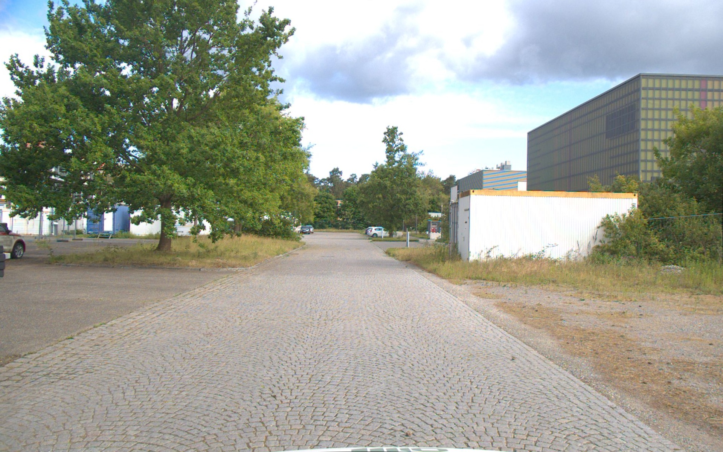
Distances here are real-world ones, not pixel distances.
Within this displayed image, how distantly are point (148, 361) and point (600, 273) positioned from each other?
606 inches

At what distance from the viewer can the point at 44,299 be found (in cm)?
1196

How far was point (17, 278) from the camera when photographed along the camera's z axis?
1700 cm

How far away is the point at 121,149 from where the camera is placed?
21.4 meters

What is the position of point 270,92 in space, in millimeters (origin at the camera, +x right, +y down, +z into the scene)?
(-3622, -4647, 22813)

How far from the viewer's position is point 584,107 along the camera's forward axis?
44.9 metres

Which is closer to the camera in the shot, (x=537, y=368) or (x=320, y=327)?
(x=537, y=368)

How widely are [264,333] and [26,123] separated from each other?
13.3 metres

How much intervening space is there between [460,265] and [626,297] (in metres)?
7.41

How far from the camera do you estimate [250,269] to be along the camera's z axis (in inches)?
867

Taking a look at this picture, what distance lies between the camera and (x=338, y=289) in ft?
50.1

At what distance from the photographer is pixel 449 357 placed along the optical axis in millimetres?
7294

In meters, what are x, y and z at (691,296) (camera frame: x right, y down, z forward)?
(7.55, 1.64, 14.18)

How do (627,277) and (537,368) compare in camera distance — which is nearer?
(537,368)

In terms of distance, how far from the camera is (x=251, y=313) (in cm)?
1093

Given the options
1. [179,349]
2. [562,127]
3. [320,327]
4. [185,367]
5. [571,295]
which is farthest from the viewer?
[562,127]

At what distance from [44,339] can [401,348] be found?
183 inches

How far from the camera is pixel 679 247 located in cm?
2082

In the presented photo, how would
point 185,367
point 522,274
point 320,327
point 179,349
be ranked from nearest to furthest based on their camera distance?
point 185,367, point 179,349, point 320,327, point 522,274

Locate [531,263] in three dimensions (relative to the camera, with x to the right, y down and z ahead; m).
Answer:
(5.17, 1.25, 19.19)

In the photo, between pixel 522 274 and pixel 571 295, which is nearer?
pixel 571 295

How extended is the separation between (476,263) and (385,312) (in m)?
9.58

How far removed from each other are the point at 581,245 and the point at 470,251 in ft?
12.8
